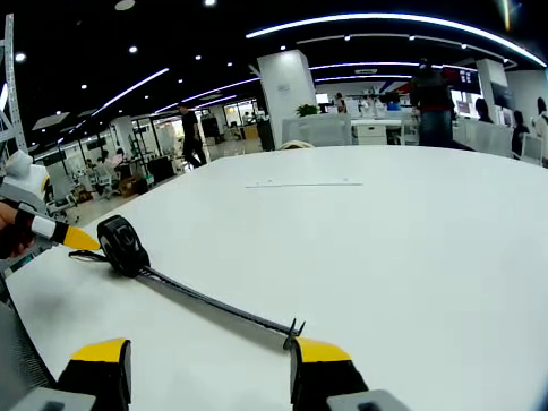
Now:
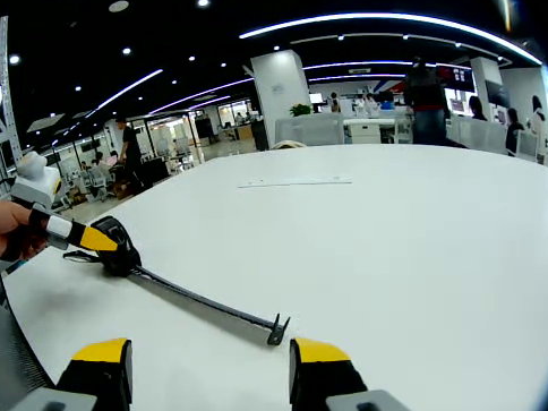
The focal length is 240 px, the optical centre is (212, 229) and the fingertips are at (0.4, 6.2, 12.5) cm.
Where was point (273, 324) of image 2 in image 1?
[289, 328]
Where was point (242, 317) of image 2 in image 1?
[257, 321]
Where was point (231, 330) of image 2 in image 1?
[238, 331]
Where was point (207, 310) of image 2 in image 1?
[217, 313]
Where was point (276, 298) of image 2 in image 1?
[283, 299]
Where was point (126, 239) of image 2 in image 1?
[135, 239]
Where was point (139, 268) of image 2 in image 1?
[148, 269]
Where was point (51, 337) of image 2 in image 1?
[55, 337]
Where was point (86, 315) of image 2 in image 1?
[92, 315]
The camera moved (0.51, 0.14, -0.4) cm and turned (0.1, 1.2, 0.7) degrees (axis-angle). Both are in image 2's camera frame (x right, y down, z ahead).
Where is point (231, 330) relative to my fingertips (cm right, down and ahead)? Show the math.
In image 1: (238, 331)
Lens distortion: small
With the camera's turn undone = (238, 331) rotated by (-0.1, -1.2, -0.7) degrees = (234, 331)
Shift in x = 234 - 231 = 3 px, too small to triangulate
Depth by eye ≈ 20.5 cm
Right of the camera ≈ 1.8 cm
Down from the camera ≈ 9.2 cm
From the fingertips = (right, down, depth) - fingertips = (1.8, 9.2, 20.5) - (0.4, 6.2, 12.5) = (1.4, 3.0, 8.0) cm
Between the fingers? no
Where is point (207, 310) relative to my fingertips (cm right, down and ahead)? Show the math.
In image 1: (217, 313)
Lens distortion: small
With the camera's turn undone = (217, 313) rotated by (-0.1, -1.2, -0.7) degrees = (213, 313)
Shift in x = 213 - 207 = 6 px, too small to triangulate
Depth by eye ≈ 23.7 cm
Right of the camera ≈ -0.4 cm
Down from the camera ≈ 8.4 cm
From the fingertips = (right, down, depth) - fingertips = (-0.4, 8.4, 23.7) - (0.4, 6.2, 12.5) = (-0.8, 2.2, 11.2) cm
Between the fingers? no
